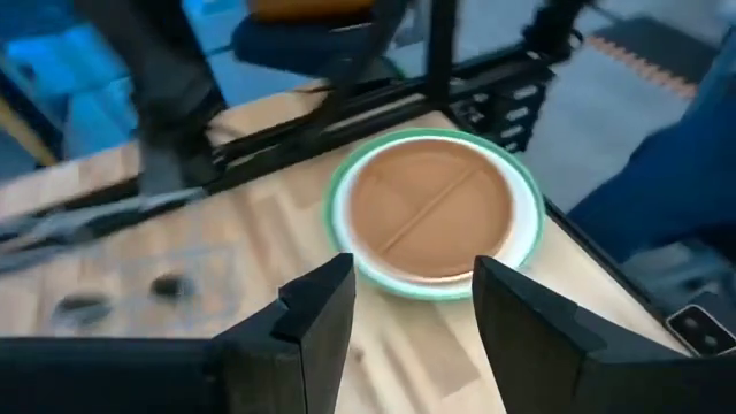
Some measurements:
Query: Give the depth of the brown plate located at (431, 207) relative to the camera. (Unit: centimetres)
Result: 43.7 centimetres
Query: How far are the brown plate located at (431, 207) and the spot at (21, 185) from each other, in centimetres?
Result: 59.3 centimetres
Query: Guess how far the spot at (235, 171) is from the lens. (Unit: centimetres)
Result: 50.9 centimetres
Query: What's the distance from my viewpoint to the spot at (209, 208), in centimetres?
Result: 49.9 centimetres
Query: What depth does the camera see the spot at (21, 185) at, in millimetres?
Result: 540 millimetres
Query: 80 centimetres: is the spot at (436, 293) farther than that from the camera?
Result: no
